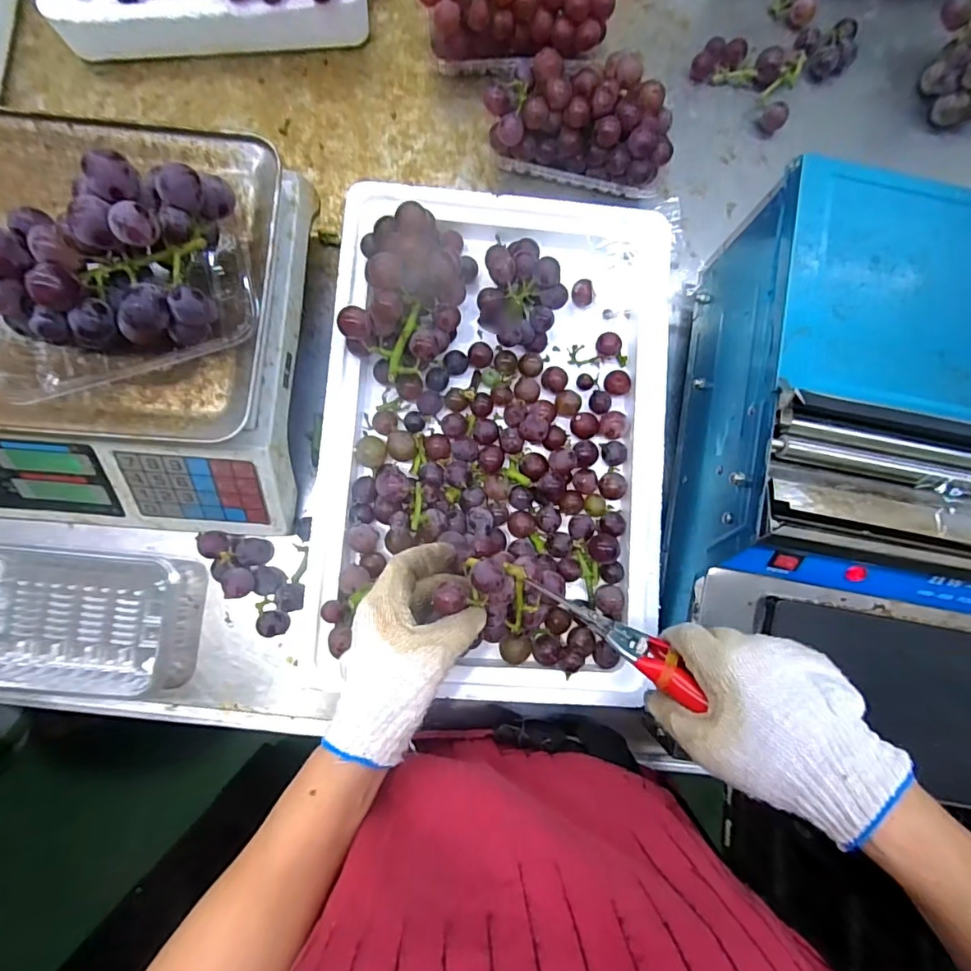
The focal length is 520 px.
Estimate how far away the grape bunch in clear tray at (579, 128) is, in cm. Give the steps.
Edge pixels: (488, 111), (670, 111)
Physical size ≈ 17.6 cm
Size in pixels = 670 - 488 = 182 px
Distance from the camera = focal length · physical size / size in pixels = 520 · 17.6 / 182 = 50.3 cm
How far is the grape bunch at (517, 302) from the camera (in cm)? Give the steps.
Edge pixels: (528, 238), (528, 351)
Physical size ≈ 10.0 cm
Size in pixels = 351 - 238 = 113 px
Distance from the camera = focal length · physical size / size in pixels = 520 · 10.0 / 113 = 46.0 cm
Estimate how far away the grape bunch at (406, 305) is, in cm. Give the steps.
Edge pixels: (433, 215), (376, 377)
Physical size ≈ 14.6 cm
Size in pixels = √((433 - 376)² + (377 - 215)²) = 172 px
Distance from the camera = focal length · physical size / size in pixels = 520 · 14.6 / 172 = 44.1 cm
